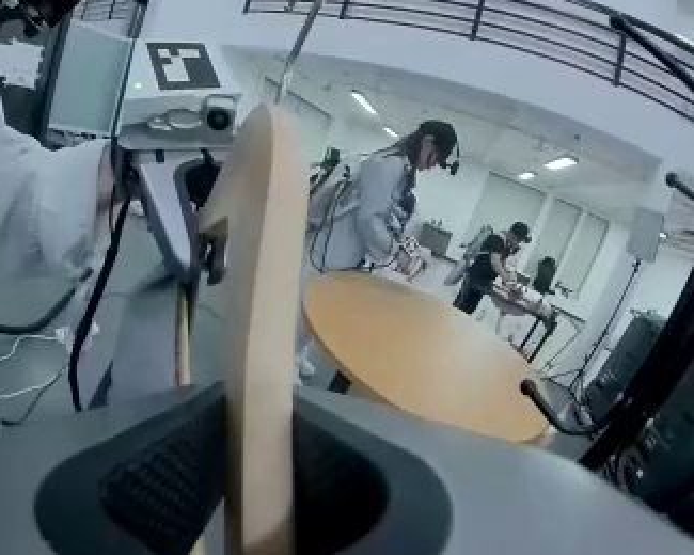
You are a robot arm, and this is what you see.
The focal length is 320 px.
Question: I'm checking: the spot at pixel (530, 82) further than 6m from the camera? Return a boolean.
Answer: False

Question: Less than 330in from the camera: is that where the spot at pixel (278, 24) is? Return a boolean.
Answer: True

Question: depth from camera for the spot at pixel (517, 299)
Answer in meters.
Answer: Its depth is about 3.594m.

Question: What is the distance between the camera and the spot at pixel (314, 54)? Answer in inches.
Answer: Its depth is about 144.2in.

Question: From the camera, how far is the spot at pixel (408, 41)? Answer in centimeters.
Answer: Depth: 330.5cm.

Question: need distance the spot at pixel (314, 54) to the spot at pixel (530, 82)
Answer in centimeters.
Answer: My estimate is 265.9cm.

